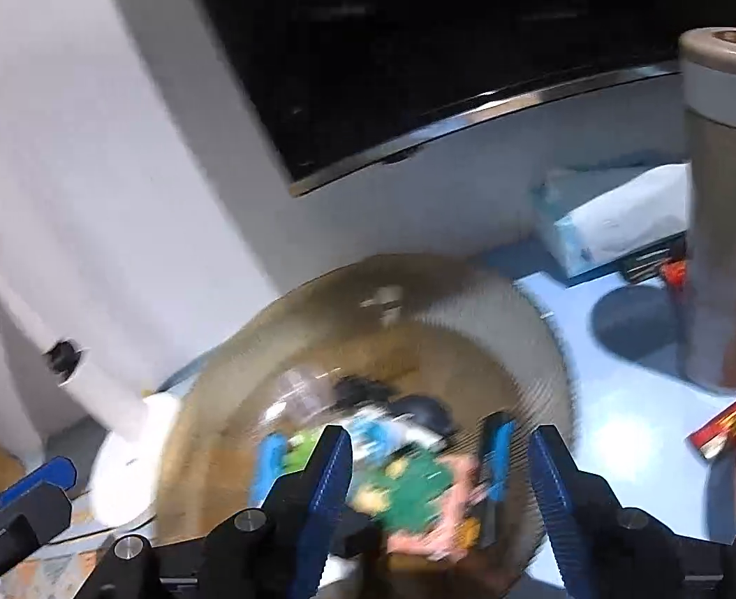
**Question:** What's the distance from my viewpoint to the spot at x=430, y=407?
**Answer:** about 24.5 cm

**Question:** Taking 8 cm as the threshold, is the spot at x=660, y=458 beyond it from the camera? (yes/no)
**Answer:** yes

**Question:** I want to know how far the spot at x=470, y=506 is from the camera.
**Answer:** about 19.5 cm

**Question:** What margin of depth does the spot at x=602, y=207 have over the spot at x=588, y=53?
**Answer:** about 8.6 cm

